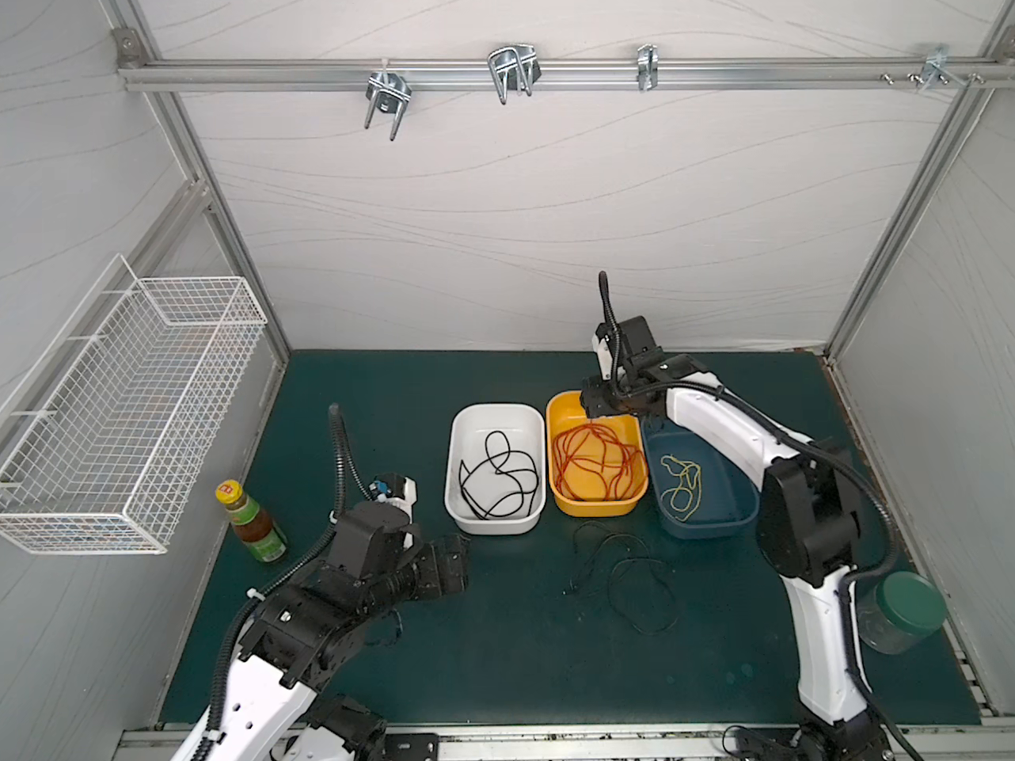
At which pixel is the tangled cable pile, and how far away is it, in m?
(619, 564), 0.919 m
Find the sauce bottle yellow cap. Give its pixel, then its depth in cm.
(256, 530), 85.3 cm
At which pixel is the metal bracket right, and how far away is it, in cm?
(936, 66), 78.1 cm
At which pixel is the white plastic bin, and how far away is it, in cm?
(496, 473), 102.0 cm
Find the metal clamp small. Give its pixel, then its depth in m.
(647, 69), 0.800 m
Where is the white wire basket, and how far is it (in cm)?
(91, 436), 68.6 cm
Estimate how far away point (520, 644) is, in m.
0.85
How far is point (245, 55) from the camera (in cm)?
81.6
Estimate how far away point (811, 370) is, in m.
1.23
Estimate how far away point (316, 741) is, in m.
0.62
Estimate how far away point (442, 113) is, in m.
0.88
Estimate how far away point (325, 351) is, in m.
1.24
